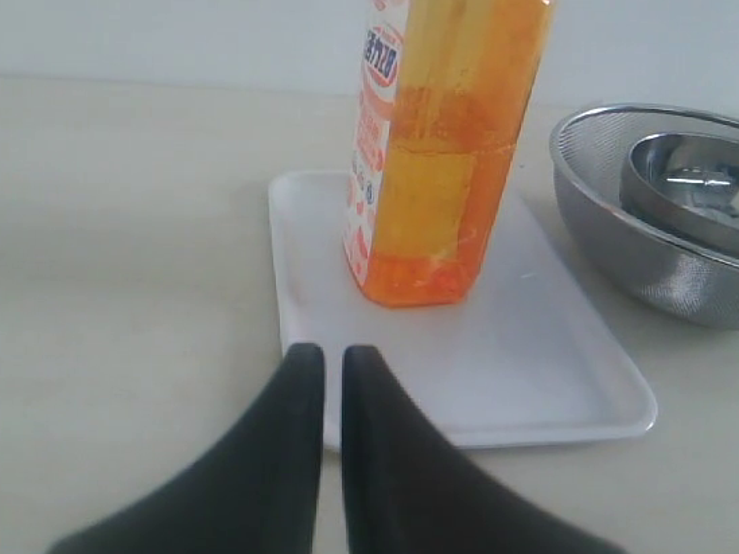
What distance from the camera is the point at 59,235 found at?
16.79 inches

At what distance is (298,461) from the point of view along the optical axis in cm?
7.6

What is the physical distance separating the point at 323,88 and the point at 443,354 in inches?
14.58

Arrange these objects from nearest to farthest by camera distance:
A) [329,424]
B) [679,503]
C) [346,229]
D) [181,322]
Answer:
[329,424] → [679,503] → [181,322] → [346,229]

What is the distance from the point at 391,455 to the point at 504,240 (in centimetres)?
42.2

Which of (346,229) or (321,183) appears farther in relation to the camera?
(321,183)

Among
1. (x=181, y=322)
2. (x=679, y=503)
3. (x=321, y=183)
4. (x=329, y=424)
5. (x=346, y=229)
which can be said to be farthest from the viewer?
(x=321, y=183)

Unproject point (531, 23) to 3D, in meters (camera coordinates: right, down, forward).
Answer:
(0.076, -0.120, 0.313)

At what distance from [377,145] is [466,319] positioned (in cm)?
12.2

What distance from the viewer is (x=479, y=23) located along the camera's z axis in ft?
1.015

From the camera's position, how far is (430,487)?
6.9cm

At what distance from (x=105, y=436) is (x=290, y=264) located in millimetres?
163

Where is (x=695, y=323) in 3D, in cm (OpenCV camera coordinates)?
(20.0, 2.8, 42.2)

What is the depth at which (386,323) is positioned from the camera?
398mm

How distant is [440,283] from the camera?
0.403m

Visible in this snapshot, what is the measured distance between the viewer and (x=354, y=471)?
8.0 centimetres

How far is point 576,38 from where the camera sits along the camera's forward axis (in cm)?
66.3

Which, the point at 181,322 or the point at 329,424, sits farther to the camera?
the point at 181,322

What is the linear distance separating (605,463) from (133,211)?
0.334 metres

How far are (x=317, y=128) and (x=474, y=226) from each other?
26.4 centimetres

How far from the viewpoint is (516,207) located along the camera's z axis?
1.714ft

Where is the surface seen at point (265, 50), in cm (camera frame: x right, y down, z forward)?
(-9.9, -21.8, 62.3)

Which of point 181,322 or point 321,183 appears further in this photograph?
point 321,183
